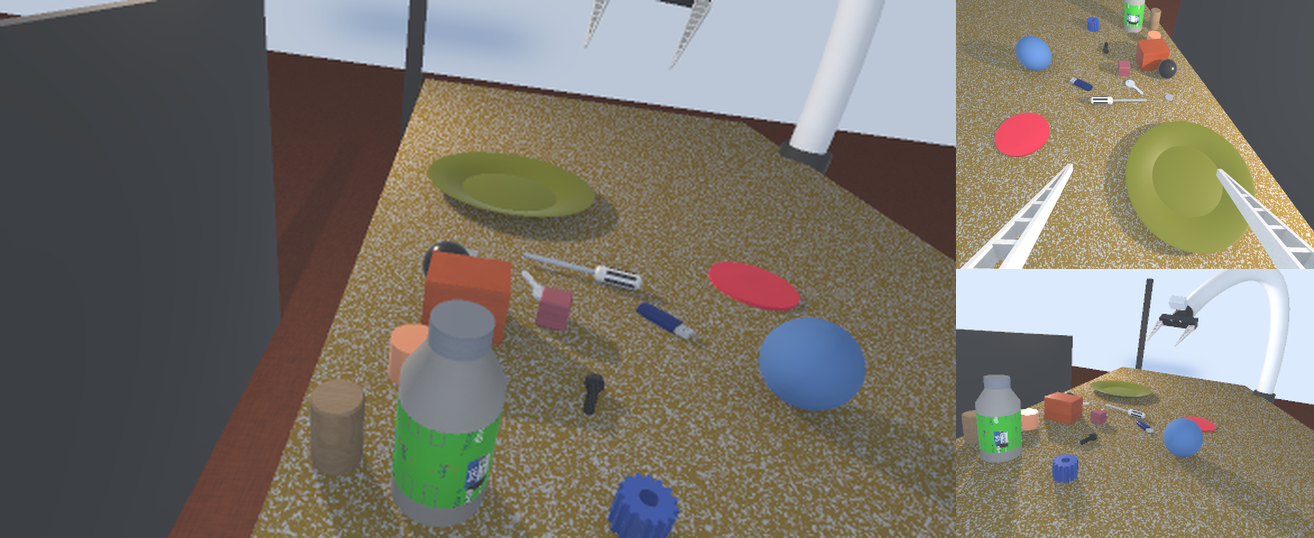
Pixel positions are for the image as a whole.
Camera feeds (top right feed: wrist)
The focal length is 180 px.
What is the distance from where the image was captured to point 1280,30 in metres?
0.546

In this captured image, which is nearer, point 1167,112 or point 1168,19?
point 1167,112

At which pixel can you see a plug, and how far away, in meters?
(1081, 84), 0.376 meters

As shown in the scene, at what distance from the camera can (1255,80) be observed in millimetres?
663

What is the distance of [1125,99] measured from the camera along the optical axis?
36.4 centimetres

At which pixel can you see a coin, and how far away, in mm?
[1168,97], 388 mm

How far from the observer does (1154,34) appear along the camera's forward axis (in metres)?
0.454

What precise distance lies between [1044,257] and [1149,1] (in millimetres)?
2516

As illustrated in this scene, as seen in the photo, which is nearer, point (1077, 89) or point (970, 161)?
point (970, 161)

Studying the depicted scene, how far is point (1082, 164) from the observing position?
0.299 metres

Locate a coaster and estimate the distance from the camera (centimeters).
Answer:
(1022, 134), 31.3 centimeters

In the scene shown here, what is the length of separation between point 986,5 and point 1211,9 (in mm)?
815

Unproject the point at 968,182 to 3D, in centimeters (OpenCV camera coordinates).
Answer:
(-25.3, 7.3, 27.0)

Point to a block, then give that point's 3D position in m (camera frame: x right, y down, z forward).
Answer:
(1123, 68), at (-0.024, -0.144, 0.391)

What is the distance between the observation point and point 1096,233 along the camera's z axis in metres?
0.251

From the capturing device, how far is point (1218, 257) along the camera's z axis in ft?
0.815

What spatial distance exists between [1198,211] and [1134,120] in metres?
0.193

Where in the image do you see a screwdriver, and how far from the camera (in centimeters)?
[1110,100], 35.5 centimeters

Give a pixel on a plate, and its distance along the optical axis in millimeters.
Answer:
(1187,187), 291 millimeters

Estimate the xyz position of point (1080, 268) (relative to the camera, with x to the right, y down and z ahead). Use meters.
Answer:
(-0.071, 0.173, 0.230)

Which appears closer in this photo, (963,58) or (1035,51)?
(1035,51)

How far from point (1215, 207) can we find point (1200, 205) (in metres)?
0.024

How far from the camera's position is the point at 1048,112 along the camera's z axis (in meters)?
0.345
